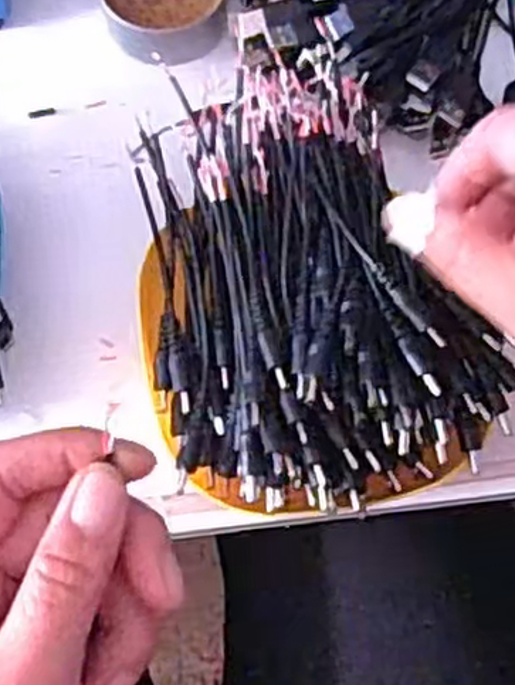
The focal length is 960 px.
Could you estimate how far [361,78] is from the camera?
1.377 ft

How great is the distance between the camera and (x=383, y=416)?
359 mm

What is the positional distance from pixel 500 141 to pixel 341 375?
108 mm

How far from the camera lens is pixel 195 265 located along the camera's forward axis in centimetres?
39.9

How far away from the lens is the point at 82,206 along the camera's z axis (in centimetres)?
44.7

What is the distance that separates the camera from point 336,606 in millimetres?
462

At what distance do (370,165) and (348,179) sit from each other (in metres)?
0.012

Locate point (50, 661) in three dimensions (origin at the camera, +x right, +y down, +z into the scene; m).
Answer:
(-0.051, 0.078, 0.248)

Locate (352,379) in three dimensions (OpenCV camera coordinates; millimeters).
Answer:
(35, 13, 356)

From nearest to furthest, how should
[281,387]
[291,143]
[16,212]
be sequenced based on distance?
1. [281,387]
2. [291,143]
3. [16,212]

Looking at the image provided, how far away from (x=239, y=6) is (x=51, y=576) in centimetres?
32.2

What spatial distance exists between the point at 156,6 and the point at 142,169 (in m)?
0.104

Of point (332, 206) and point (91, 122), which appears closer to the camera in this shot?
point (332, 206)

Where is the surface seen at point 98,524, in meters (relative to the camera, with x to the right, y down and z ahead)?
(-0.042, 0.047, 0.260)

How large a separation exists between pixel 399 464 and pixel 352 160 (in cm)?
12.2

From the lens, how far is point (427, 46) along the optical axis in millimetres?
447

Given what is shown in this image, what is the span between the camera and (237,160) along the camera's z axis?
40.1 centimetres

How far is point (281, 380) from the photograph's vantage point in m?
0.354

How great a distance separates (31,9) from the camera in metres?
0.493

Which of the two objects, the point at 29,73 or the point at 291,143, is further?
the point at 29,73

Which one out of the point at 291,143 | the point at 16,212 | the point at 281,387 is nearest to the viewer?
the point at 281,387

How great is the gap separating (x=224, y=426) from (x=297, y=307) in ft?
0.183

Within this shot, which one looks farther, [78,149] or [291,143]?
[78,149]
